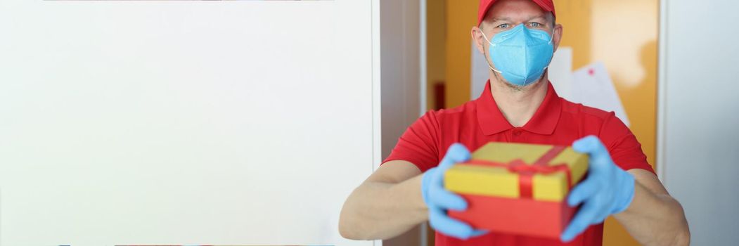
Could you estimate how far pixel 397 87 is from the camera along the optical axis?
2037 mm

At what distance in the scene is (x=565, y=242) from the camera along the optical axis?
1.36 metres

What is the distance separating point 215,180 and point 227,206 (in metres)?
0.09

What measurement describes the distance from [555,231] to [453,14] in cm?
161

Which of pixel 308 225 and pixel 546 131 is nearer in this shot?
pixel 546 131

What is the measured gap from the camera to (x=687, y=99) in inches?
79.6

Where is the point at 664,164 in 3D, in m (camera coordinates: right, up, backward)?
(0.98, -0.14, -2.07)

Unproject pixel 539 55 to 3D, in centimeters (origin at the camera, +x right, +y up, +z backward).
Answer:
(38, 15, -138)

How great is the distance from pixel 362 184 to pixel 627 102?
4.09 ft

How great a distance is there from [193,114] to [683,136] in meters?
1.58

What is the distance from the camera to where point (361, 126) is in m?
1.84

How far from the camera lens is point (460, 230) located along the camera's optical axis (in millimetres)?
866

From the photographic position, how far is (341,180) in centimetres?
187

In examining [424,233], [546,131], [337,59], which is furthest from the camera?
[424,233]

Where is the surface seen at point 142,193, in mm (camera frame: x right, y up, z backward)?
(-713, -222, -1957)

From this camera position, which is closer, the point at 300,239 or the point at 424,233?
the point at 300,239

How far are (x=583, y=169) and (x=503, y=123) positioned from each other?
21.1 inches

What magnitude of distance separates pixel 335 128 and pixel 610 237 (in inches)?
41.1

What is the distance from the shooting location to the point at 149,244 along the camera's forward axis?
1953 millimetres

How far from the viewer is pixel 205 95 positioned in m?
1.92

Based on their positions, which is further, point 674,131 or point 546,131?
point 674,131

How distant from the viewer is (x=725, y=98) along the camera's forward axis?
77.7 inches

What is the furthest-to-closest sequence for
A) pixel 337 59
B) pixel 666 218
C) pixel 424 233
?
pixel 424 233 > pixel 337 59 > pixel 666 218
